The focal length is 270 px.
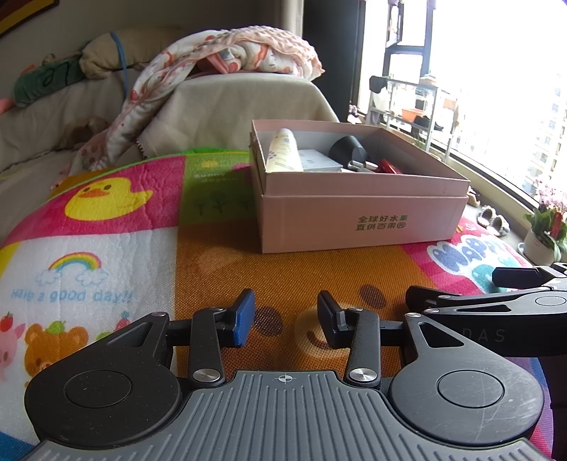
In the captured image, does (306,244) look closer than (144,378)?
No

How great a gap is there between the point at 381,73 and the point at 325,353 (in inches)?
134.04

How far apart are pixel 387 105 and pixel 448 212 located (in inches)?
103.21

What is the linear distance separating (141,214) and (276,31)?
440mm

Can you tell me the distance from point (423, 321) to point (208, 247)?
0.566 feet

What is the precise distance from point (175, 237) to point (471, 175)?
2.23m

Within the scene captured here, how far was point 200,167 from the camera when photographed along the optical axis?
35.6cm

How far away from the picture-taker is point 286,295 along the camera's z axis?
0.576 ft

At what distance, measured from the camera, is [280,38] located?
416 millimetres

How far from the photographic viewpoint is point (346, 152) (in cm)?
33.0

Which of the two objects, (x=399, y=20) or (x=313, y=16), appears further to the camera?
(x=399, y=20)

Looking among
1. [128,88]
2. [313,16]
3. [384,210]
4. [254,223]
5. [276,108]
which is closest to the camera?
[384,210]

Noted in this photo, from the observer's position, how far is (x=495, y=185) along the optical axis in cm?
149.0

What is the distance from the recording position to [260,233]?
0.21 meters

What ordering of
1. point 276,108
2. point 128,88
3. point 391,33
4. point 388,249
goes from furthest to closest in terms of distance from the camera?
point 391,33, point 128,88, point 276,108, point 388,249

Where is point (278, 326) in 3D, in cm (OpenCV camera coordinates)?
(-0.4, 5.6, 15.5)

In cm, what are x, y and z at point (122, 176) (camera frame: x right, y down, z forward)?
(-23.3, -8.3, 32.5)

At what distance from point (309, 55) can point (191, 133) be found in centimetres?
30.7

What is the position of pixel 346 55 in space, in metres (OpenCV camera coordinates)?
(0.246, -0.704, 0.854)

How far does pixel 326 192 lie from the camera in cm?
18.7

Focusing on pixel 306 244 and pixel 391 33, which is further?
pixel 391 33

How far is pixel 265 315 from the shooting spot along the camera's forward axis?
0.16 metres

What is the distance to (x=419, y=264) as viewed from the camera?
0.684ft
